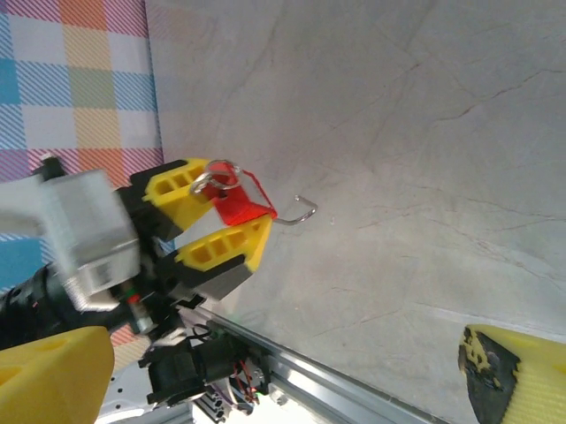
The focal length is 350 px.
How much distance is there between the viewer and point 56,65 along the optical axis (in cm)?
71.6

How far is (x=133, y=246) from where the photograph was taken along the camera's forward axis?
0.504 feet

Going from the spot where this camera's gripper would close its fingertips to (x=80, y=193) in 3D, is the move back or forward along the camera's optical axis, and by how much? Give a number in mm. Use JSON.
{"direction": "forward", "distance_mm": 50}

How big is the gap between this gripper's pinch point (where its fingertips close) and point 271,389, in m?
0.448

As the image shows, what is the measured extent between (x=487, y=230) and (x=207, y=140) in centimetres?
45.0

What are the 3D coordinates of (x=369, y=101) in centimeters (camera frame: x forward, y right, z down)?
(29.8, 7.8, -9.7)

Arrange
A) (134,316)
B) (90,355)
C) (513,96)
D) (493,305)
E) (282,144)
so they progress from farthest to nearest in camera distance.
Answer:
(282,144) > (493,305) > (513,96) > (134,316) > (90,355)

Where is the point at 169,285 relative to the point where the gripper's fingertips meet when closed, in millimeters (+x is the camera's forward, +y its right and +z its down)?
(97, -61, 5)

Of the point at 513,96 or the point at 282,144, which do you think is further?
the point at 282,144

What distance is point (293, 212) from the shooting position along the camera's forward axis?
405mm

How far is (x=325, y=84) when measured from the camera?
13.35 inches

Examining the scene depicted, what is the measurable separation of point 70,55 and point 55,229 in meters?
0.777

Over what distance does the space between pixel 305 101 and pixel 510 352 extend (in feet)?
1.076

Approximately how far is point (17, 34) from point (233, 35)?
514 millimetres

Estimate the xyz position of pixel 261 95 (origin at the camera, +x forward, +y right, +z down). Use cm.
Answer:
(43.0, -2.2, -14.5)

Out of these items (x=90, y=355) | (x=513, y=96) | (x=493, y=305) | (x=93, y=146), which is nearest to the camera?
(x=90, y=355)

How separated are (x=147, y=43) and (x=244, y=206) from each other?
795 millimetres

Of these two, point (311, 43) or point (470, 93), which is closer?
point (470, 93)

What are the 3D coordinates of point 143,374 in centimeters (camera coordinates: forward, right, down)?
(47.4, -18.6, 22.3)

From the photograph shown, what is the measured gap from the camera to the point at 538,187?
20.5cm

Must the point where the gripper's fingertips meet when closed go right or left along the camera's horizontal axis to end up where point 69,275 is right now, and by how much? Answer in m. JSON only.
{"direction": "left", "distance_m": 0.088}

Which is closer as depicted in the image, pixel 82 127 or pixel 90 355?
pixel 90 355

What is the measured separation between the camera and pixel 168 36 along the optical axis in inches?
26.25

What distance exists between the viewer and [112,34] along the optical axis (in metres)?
0.780

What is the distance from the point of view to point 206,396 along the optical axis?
0.662 m

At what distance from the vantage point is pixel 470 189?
0.778 feet

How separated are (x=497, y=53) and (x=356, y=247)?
18.6 cm
